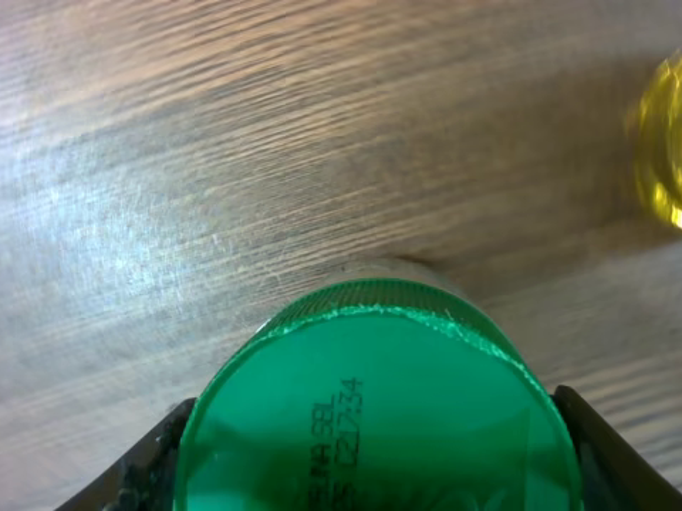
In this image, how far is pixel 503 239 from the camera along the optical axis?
5.88 inches

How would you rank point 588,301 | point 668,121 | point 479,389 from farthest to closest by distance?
point 588,301, point 668,121, point 479,389

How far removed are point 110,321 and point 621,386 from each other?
177mm

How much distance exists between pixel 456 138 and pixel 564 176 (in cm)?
3.8

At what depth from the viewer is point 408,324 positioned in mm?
73

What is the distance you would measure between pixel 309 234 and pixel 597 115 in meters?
0.102

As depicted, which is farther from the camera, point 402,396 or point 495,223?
point 495,223

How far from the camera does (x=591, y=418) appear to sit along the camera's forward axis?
2.96 inches

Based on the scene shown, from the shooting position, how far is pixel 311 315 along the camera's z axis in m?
0.075

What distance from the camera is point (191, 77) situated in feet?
0.514

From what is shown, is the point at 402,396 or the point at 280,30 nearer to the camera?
the point at 402,396

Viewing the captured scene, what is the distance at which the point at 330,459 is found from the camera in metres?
0.076

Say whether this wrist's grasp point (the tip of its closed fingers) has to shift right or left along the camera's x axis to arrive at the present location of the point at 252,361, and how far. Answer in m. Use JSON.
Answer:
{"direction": "left", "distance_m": 0.021}

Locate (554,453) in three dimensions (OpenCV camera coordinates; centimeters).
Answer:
(3.4, 3.2, 7.1)

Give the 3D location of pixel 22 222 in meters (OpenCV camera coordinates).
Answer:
(-0.109, -0.011, 0.166)

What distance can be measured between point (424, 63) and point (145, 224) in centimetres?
10.8

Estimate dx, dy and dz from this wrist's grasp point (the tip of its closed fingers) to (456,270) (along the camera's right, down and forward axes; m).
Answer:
(0.032, -0.029, 0.057)

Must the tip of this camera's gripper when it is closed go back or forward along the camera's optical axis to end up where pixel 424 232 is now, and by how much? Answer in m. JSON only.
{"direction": "forward", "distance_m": 0.057}

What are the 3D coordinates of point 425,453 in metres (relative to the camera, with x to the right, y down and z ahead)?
(0.014, 0.033, 0.075)

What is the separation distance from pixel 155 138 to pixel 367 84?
0.239ft

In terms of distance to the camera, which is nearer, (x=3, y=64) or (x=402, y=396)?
(x=402, y=396)

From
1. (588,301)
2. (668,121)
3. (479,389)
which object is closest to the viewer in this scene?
(479,389)

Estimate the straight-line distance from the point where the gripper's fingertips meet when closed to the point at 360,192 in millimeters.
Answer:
80

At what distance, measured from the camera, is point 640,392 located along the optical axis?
14.8 centimetres

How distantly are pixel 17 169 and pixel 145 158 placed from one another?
0.147 ft

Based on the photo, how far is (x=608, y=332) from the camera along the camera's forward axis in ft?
0.485

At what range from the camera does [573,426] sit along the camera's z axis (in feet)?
0.249
